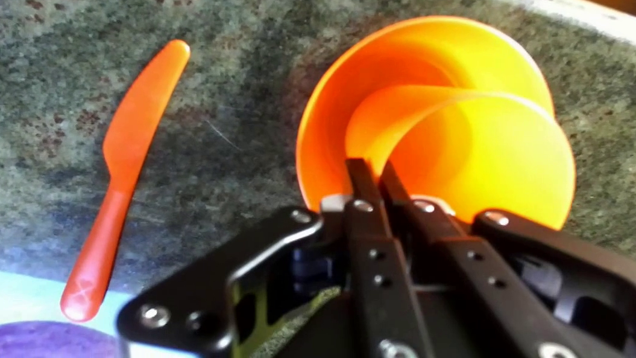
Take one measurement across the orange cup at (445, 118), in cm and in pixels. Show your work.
Real size ~ 9.8 cm
Endpoints: (305, 108), (560, 127)
Apparent size = sqrt((560 - 305)**2 + (127 - 108)**2) = 256 px
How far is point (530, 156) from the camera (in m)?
0.19
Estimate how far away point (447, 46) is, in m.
0.21
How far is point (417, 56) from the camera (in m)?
0.23
